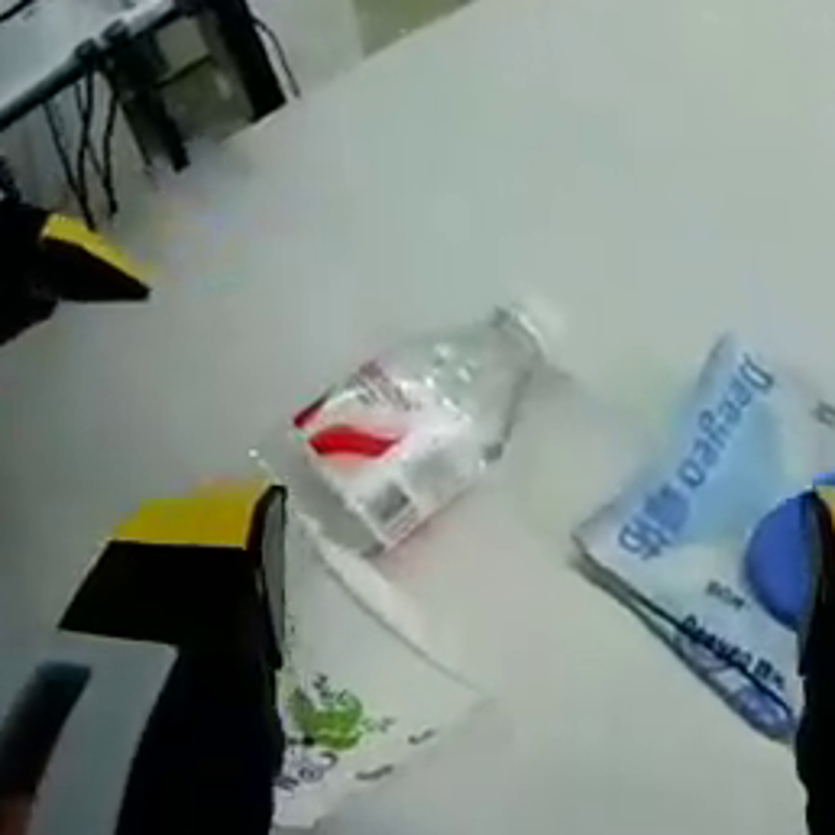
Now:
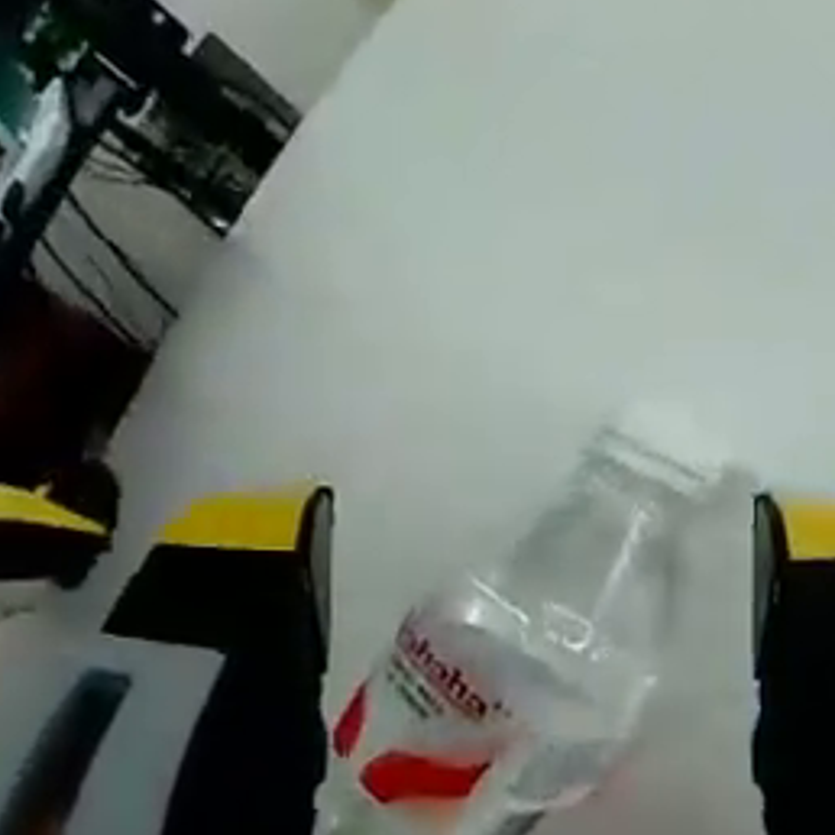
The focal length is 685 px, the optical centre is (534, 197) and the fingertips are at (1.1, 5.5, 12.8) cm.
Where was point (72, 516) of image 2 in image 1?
[124, 262]
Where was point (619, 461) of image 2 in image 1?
[519, 319]
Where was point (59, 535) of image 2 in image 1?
[111, 273]
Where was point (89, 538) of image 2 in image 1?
[132, 285]
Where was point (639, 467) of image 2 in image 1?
[528, 325]
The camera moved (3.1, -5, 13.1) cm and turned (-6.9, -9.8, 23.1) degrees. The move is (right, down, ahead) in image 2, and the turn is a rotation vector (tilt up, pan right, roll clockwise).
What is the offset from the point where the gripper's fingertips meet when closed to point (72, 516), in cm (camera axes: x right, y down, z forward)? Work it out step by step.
Same point in image 1: (124, 262)
Lens distortion: too large to triangulate
Depth by eye ≈ 15.6 cm
Right of the camera ≈ -14.1 cm
Down from the camera ≈ 9.7 cm
From the fingertips = (right, down, depth) − fingertips = (-14.1, 9.7, 15.6) − (1.1, 5.5, 12.8) = (-15.2, 4.2, 2.8) cm
Between the fingers? no
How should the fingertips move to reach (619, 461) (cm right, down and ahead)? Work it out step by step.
Same point in image 1: (519, 319)
Lens distortion: small
Corrected for the turn = (519, 319) rotated by (6.9, 9.8, -23.1) degrees = (666, 211)
Parallax in y = 211 − 461 = -250 px
Pixels from centre = 211 − 197 = 14 px
Depth = (focal length × move down − pixels from centre × move ahead) / parallax = (685 × (-5) − 14 × 13.1) / (-250) = (-3425 − 183.4) / (-250) = -3608.4 / (-250) = 14.4 cm
Right of the camera ≈ 1.9 cm
Down from the camera ≈ 5.9 cm
From the fingertips = (right, down, depth) − fingertips = (1.9, 5.9, 14.4) − (1.1, 5.5, 12.8) = (0.8, 0.4, 1.6) cm
Between the fingers? no
